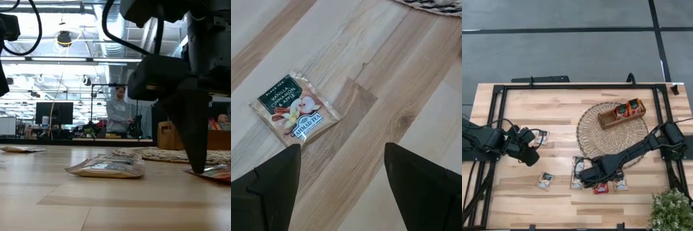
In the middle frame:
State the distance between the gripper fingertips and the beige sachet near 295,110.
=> 12.0 cm, roughly.
